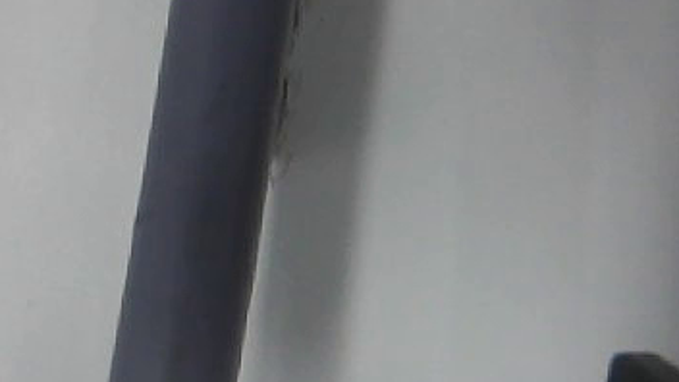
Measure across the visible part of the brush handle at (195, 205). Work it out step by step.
Actual size ≈ 2.6 cm
Opposite edges: (140, 196), (260, 216)
Size in pixels = √((260 − 140)² + (216 − 196)²) = 122 px
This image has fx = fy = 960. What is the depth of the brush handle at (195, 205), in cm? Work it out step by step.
Distance from the camera = focal length × actual size ÷ size in pixels = 960 × 2.6 ÷ 122 = 20.5 cm
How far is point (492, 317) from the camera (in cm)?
33.0
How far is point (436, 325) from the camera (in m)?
0.330
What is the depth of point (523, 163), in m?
0.325
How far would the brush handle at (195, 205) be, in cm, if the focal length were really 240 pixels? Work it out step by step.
Distance from the camera = focal length × actual size ÷ size in pixels = 240 × 2.6 ÷ 122 = 5.1 cm
